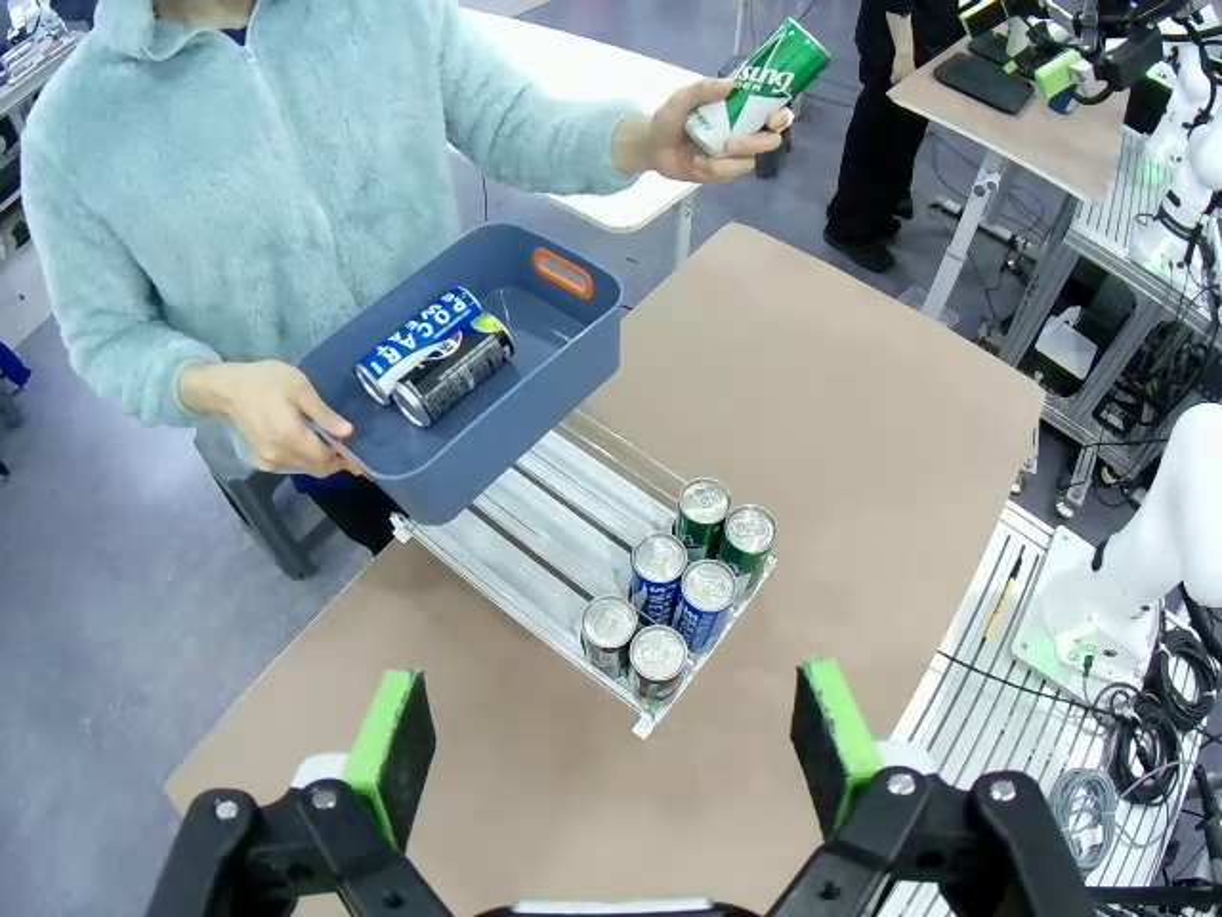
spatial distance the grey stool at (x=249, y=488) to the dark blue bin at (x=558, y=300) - 106.7 cm
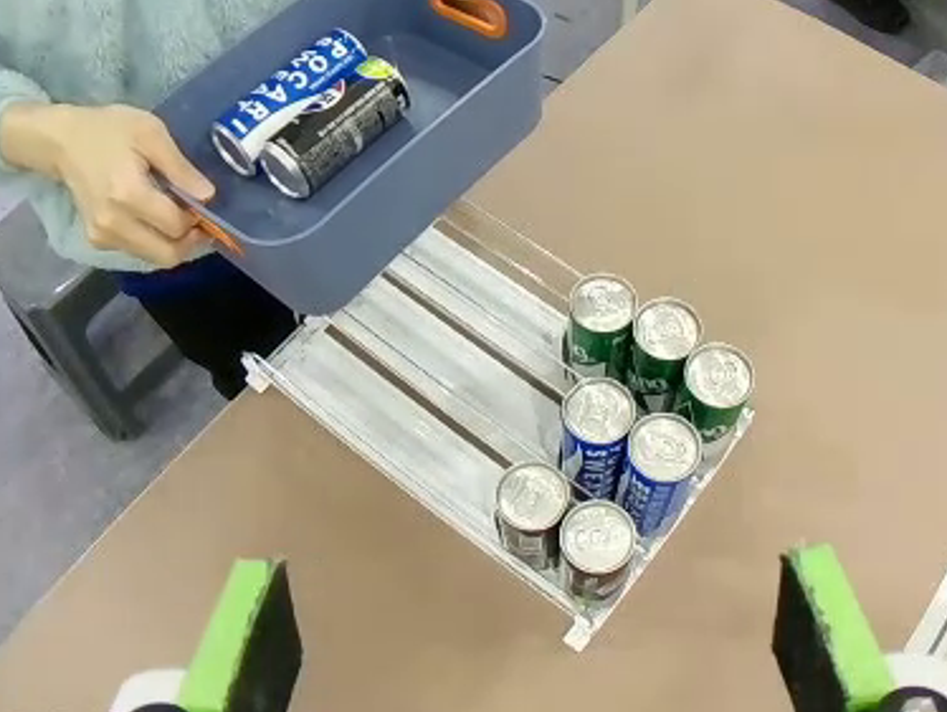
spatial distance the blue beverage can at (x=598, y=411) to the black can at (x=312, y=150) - 27.5 cm
